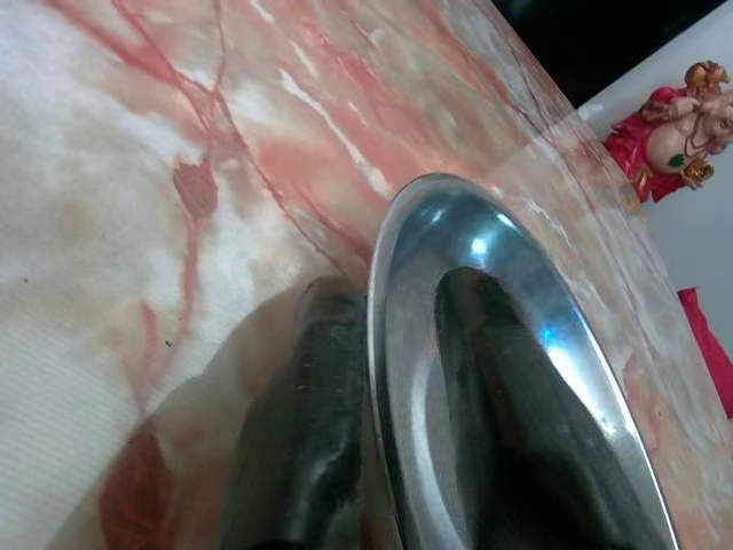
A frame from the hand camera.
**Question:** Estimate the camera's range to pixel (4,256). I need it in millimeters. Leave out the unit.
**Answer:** 89

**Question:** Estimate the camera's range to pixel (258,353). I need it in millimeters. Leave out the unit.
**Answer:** 118

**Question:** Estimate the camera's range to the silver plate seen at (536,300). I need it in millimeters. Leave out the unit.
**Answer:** 218

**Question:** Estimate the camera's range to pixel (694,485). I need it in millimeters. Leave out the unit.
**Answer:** 301

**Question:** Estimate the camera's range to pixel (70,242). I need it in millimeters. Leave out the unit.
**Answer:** 100

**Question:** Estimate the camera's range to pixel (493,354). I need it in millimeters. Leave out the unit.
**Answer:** 69

